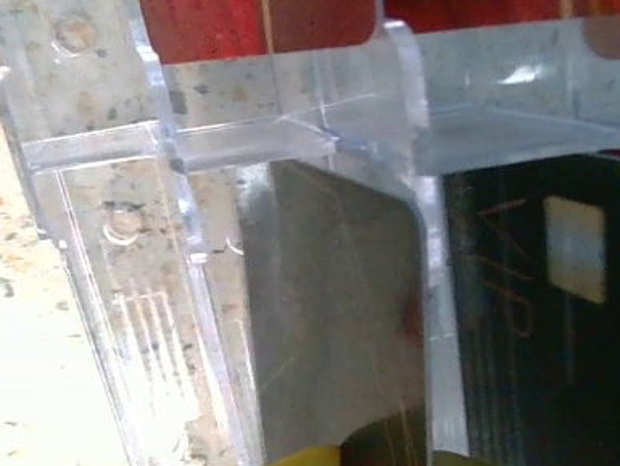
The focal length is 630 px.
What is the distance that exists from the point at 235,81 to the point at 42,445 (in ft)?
0.299

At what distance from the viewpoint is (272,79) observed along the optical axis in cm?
12.5

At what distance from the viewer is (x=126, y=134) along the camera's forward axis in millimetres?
127

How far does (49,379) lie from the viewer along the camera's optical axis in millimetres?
140

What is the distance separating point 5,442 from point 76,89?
0.259 feet

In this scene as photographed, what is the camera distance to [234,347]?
0.143 m

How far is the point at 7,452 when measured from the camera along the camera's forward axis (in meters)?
0.144

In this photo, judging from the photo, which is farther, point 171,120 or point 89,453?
point 89,453

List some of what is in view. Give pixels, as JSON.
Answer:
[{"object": "dark card", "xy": [347, 321]}, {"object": "clear tray", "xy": [177, 273]}]

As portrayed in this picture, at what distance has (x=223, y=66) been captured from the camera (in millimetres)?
123

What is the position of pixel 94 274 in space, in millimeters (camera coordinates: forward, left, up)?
(135, 44, -9)

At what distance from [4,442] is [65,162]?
0.065 metres

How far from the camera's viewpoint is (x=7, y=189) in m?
0.128

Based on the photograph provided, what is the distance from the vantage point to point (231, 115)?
12.7 cm

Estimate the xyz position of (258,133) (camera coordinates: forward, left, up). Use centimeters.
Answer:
(12.7, 1.0, 2.0)
